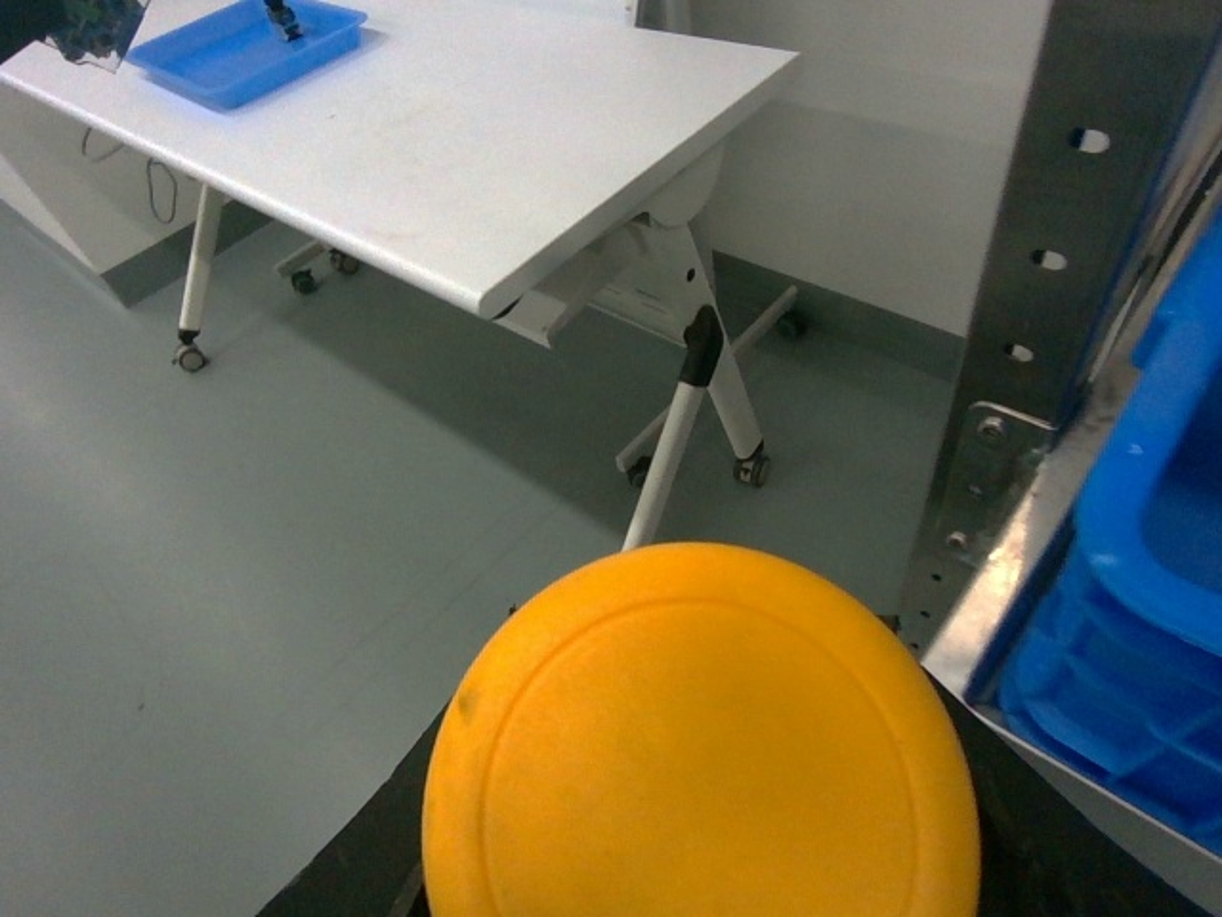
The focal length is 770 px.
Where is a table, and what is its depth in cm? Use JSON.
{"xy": [459, 153], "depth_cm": 78.0}
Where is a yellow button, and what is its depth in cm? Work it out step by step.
Position in the image: (695, 747)
Endpoints: (440, 729), (953, 729)
Apparent size = 953 - 440 = 513 px
Actual size ≈ 4.3 cm
Depth = focal length × actual size / apparent size = 770 × 4.3 / 513 = 6.5 cm
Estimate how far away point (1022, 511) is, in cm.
36.3
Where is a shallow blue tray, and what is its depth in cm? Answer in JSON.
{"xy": [247, 46], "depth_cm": 111.9}
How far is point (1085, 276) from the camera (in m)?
0.303
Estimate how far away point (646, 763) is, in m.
0.063
